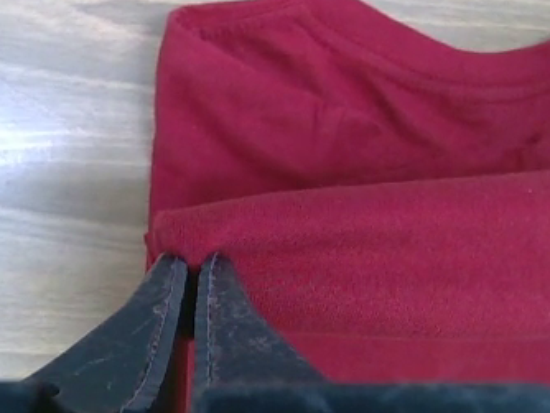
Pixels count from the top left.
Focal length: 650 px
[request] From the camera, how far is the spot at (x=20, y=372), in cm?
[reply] 25.3cm
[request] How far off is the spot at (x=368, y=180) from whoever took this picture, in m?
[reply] 0.286m
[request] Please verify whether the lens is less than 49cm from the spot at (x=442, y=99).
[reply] Yep
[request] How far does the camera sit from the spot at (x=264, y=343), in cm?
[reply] 9.1cm
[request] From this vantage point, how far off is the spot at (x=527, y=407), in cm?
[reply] 3.5cm
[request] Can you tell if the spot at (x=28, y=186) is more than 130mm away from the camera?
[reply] Yep
